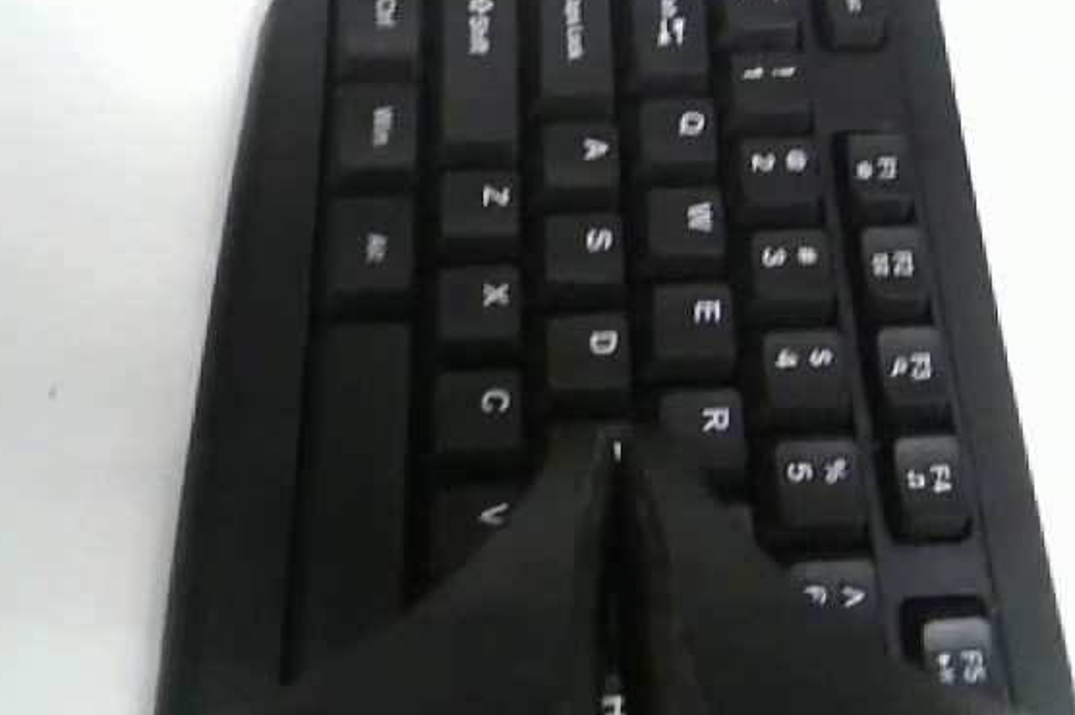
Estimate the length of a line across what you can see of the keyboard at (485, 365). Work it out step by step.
Actual span ≈ 14.4 cm
Edges: (203, 366), (1003, 365)
Apparent span = √((1003 − 203)² + (366 − 365)²) = 800 px
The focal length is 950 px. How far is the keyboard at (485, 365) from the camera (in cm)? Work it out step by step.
Distance from the camera = focal length × actual span ÷ apparent span = 950 × 14.4 ÷ 800 = 17.1 cm
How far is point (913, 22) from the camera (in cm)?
19.9
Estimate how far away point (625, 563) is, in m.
0.099
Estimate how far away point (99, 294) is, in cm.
18.5
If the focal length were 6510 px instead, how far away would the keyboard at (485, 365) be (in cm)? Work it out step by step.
Distance from the camera = focal length × actual span ÷ apparent span = 6510 × 14.4 ÷ 800 = 117.2 cm
